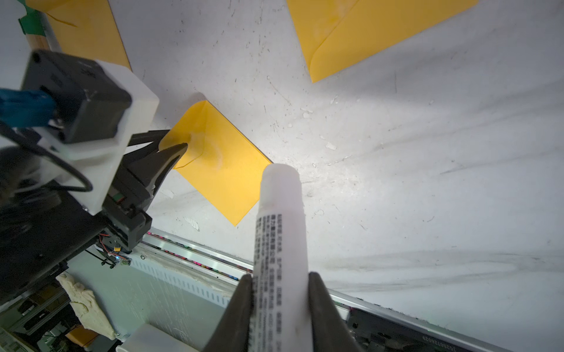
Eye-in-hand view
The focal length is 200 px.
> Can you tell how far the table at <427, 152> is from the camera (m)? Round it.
Approx. 0.17 m.
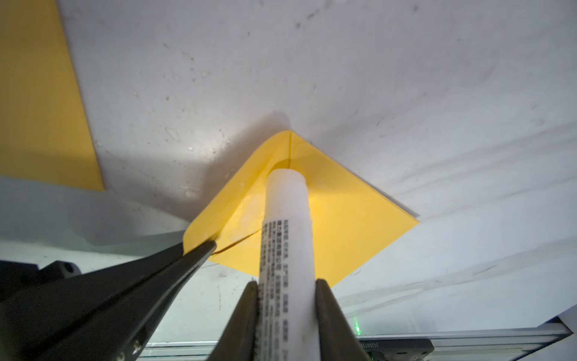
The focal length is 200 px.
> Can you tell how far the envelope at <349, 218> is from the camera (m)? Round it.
Approx. 0.14 m.
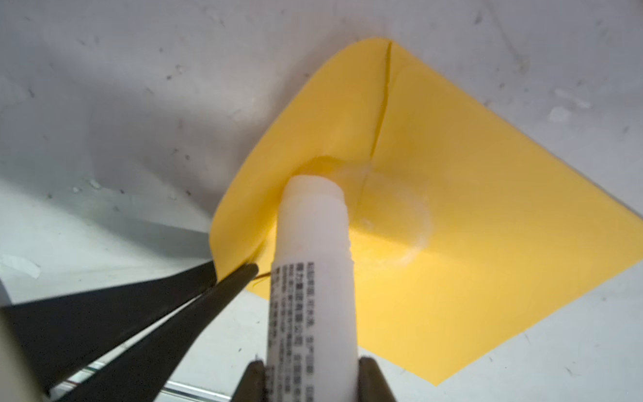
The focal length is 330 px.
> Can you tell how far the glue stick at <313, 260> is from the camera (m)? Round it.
Approx. 0.09 m.
